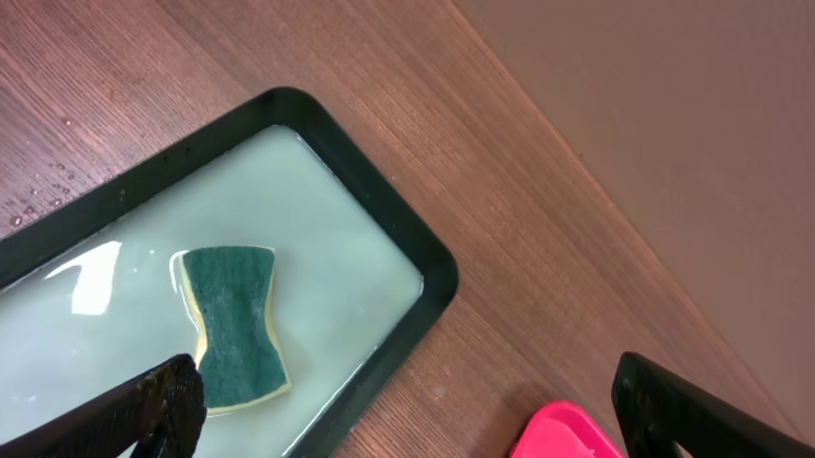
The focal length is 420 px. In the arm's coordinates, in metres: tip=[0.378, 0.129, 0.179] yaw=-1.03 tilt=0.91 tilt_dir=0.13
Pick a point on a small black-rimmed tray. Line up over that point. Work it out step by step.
Small black-rimmed tray: at (363, 256)
Spot straight below the gripper: (274, 377)
Gap right in the image ≈ 0.060 m
Gap up in the image ≈ 0.086 m
Image right, in the arm's axes = (cos(yaw), sin(yaw)) = (cos(-1.03), sin(-1.03)) = (0.515, -0.857)
Image up, in the arm's axes = (-sin(yaw), cos(yaw)) = (0.857, 0.515)
Move = gap right * image right + gap up * image up = 0.060 * (0.515, -0.857) + 0.086 * (0.857, 0.515) = (0.105, -0.007) m
New position = tip + move = (0.378, 0.129) + (0.105, -0.007) = (0.483, 0.122) m
Length of the move = sqrt(0.105^2 + (-0.007)^2) = 0.105 m
Lined up to begin with (within 0.02 m)? 0.105 >= 0.02, so no
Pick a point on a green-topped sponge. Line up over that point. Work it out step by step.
Green-topped sponge: at (227, 272)
Spot straight below the gripper: (274, 377)
Gap right in the image ≈ -0.032 m
Gap up in the image ≈ 0.055 m
Image right, in the arm's axes = (cos(yaw), sin(yaw)) = (cos(-1.03), sin(-1.03)) = (0.515, -0.857)
Image up, in the arm's axes = (-sin(yaw), cos(yaw)) = (0.857, 0.515)
Move = gap right * image right + gap up * image up = -0.032 * (0.515, -0.857) + 0.055 * (0.857, 0.515) = (0.031, 0.056) m
New position = tip + move = (0.378, 0.129) + (0.031, 0.056) = (0.409, 0.185) m
Length of the move = sqrt(0.031^2 + 0.056^2) = 0.064 m
Lined up to begin with (within 0.02 m)? 0.064 >= 0.02, so no
